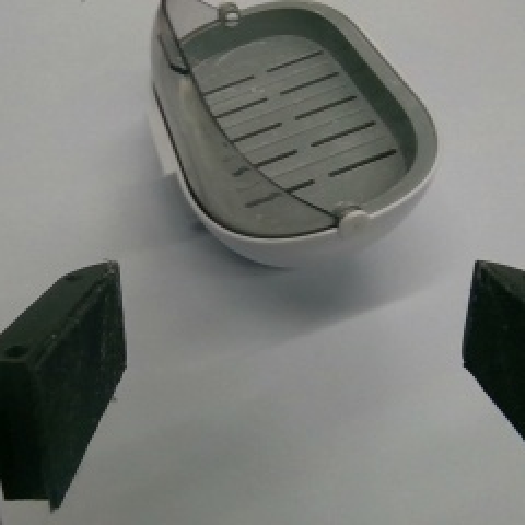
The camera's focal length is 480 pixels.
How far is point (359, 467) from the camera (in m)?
0.143
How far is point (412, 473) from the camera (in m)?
0.143
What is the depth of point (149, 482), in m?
0.135
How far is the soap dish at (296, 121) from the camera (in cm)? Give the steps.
Actual span ≈ 9.8 cm
Edges: (154, 133), (436, 133)
Span in pixels = 436 − 154 = 282 px
Depth = focal length × actual span ÷ span in pixels = 480 × 9.8 ÷ 282 = 16.7 cm
